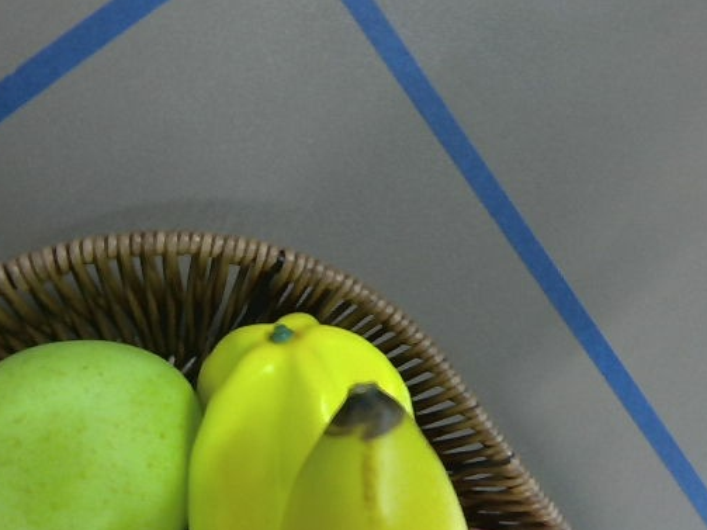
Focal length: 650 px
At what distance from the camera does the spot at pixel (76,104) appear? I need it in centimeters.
~20.5 cm
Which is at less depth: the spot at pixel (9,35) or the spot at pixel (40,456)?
The spot at pixel (40,456)
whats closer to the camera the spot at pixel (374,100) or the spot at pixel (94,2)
The spot at pixel (94,2)
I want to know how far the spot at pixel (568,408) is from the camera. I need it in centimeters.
~27.2 cm
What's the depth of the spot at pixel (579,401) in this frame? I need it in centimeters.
~27.3 cm
